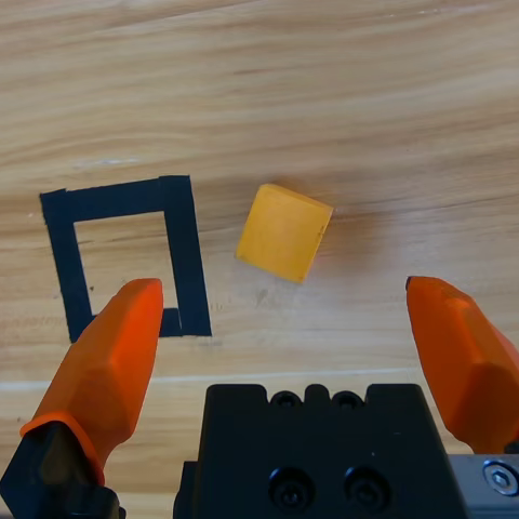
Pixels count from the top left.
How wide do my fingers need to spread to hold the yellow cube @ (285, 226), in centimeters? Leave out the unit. 3.8
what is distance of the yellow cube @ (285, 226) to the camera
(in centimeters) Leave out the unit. 21.3
